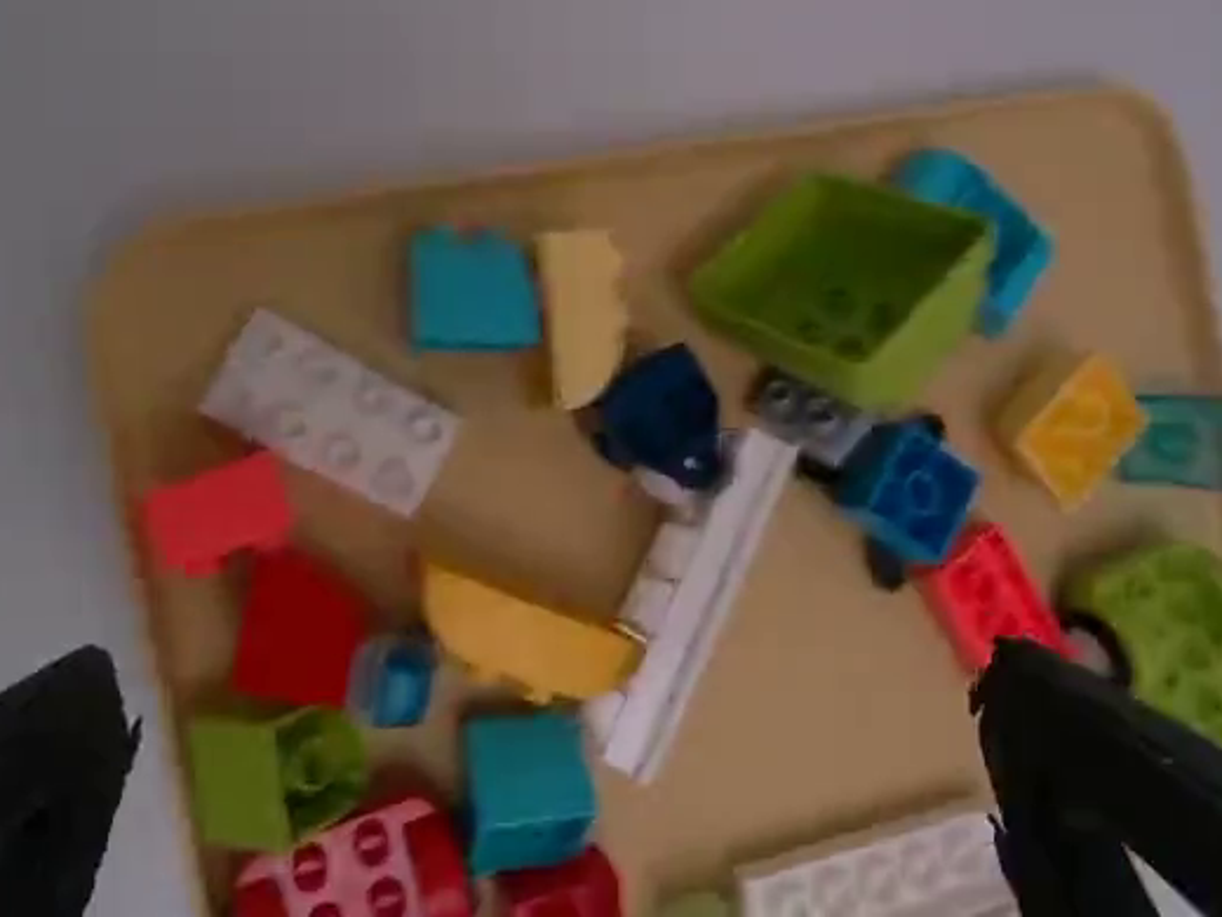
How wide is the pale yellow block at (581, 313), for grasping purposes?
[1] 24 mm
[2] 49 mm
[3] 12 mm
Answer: 1
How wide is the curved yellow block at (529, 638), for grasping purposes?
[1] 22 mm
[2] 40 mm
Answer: 1
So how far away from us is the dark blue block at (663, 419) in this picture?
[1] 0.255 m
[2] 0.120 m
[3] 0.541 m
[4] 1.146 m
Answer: 1
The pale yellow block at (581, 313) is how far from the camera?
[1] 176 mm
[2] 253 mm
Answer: 2
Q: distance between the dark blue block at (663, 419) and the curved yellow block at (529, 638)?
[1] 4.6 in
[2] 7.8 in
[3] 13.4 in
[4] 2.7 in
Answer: 4
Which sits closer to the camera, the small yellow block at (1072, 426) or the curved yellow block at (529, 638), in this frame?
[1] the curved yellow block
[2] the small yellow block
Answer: 1
